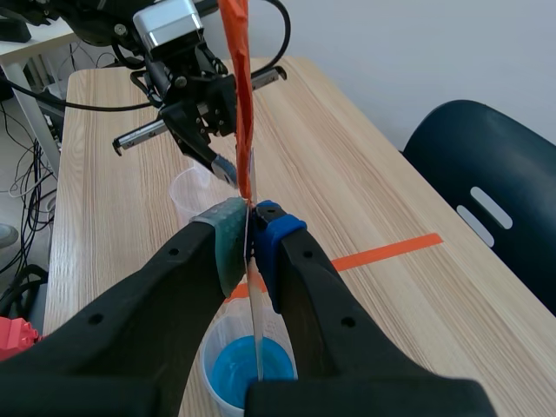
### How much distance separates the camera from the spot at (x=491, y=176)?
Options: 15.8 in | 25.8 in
25.8 in

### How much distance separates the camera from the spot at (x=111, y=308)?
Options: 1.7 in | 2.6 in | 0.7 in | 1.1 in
2.6 in

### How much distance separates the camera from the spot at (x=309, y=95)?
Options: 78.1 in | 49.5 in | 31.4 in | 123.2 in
31.4 in

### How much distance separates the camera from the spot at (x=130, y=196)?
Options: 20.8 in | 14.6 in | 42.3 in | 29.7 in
20.8 in

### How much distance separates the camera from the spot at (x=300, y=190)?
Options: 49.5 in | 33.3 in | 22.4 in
22.4 in

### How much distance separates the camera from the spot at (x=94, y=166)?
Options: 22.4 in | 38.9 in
22.4 in

